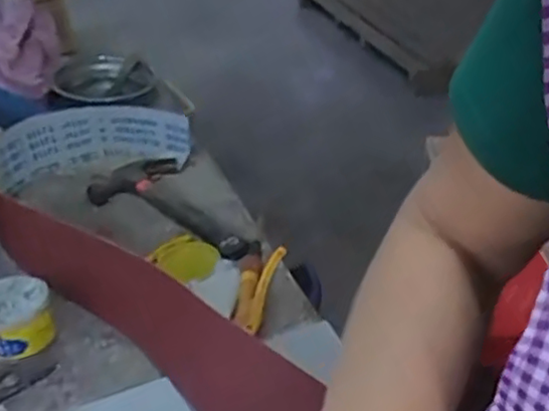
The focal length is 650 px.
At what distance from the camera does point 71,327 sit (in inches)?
30.19

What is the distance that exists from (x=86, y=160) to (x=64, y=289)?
1.027ft

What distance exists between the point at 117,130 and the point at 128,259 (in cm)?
33.1

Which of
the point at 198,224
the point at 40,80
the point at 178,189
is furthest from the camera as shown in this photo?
the point at 40,80

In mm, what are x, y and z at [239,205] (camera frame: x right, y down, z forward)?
(-51, 0, 970)

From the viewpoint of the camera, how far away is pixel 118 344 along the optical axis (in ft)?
2.448

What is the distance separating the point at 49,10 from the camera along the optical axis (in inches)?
47.91

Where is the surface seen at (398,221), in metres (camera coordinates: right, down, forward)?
(0.077, 0.010, 0.403)

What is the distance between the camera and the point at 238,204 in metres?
0.970

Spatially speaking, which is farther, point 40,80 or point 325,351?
point 40,80

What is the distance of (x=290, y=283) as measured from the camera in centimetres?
81.9

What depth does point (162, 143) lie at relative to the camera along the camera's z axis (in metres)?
1.005

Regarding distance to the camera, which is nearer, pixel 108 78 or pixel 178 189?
pixel 178 189

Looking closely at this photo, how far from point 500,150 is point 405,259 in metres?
0.094

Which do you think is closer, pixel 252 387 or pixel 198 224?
pixel 252 387

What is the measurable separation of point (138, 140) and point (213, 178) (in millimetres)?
131

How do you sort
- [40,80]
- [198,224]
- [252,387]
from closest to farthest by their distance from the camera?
[252,387] < [198,224] < [40,80]

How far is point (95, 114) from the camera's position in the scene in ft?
3.227

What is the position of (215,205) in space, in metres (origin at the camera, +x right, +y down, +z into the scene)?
(-0.085, 0.000, 0.960)

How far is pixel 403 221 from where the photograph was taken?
39.8cm

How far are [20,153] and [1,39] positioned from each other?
0.769ft

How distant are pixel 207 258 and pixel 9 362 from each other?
0.817 ft

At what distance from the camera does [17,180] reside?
98.6 centimetres
